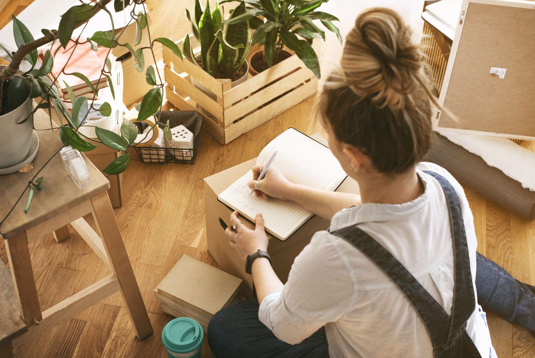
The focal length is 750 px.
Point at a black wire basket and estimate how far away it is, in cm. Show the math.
Location: (172, 151)
Edges: (151, 163), (201, 114)
Size in the image = √((201 - 151)² + (163 - 114)²) = 70 px
Physical size ≈ 21.1 cm
Depth = focal length · physical size / size in the image = 750 · 21.1 / 70 = 226.1 cm
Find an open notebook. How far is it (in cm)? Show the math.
Location: (297, 171)
Edges: (245, 217), (327, 147)
Size in the image = √((327 - 245)² + (217 - 147)²) = 108 px
Physical size ≈ 25.2 cm
Depth = focal length · physical size / size in the image = 750 · 25.2 / 108 = 175.0 cm
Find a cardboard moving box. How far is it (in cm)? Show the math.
Location: (275, 245)
Edges: (206, 224), (325, 229)
Size in the image = √((325 - 206)² + (229 - 224)²) = 119 px
Physical size ≈ 29.4 cm
Depth = focal length · physical size / size in the image = 750 · 29.4 / 119 = 185.3 cm
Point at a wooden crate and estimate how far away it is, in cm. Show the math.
Location: (239, 97)
Edges: (166, 93), (314, 94)
Size in the image = √((314 - 166)² + (94 - 93)²) = 148 px
Physical size ≈ 46.4 cm
Depth = focal length · physical size / size in the image = 750 · 46.4 / 148 = 235.1 cm
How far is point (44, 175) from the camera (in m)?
1.572
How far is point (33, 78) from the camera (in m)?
1.478
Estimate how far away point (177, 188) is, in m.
2.232
